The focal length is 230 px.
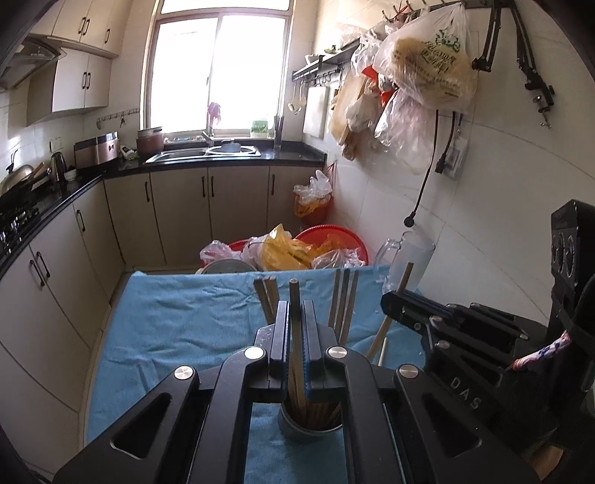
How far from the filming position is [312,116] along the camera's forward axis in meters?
1.388

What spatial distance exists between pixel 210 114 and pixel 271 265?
4.030ft

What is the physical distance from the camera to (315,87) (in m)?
1.279

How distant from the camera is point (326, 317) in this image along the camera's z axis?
0.432 meters

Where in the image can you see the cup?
(311, 428)

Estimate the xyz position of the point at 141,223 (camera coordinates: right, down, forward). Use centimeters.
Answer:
(-101.4, -16.1, 125.1)

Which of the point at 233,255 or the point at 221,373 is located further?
the point at 233,255

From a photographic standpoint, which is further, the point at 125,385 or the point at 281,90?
the point at 281,90

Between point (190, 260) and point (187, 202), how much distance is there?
1.450 feet

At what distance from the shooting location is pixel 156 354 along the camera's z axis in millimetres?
302

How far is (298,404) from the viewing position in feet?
0.679

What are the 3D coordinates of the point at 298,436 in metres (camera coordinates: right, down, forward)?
(0.004, 0.230, 0.209)

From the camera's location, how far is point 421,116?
0.515m

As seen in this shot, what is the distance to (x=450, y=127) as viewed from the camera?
1.514 feet

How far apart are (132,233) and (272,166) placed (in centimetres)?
105.1

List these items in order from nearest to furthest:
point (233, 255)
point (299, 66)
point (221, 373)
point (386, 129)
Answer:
point (221, 373)
point (386, 129)
point (233, 255)
point (299, 66)

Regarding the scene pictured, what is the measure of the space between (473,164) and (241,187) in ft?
3.925

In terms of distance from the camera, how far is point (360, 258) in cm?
86.9
